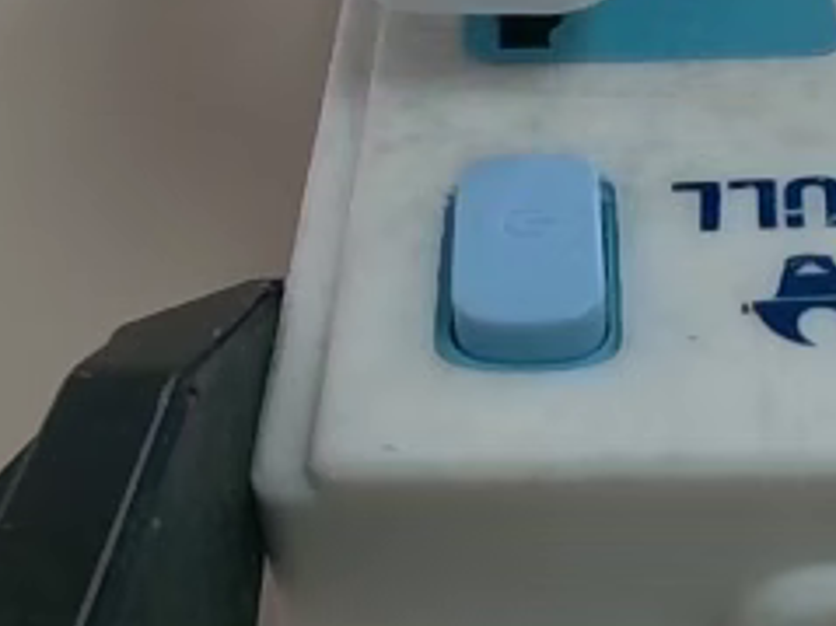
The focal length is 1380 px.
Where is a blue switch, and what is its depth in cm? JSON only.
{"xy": [526, 225], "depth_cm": 10.1}
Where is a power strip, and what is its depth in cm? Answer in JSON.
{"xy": [683, 365], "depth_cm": 9.5}
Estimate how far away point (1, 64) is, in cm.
17.3
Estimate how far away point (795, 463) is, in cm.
8.8
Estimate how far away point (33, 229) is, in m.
0.151
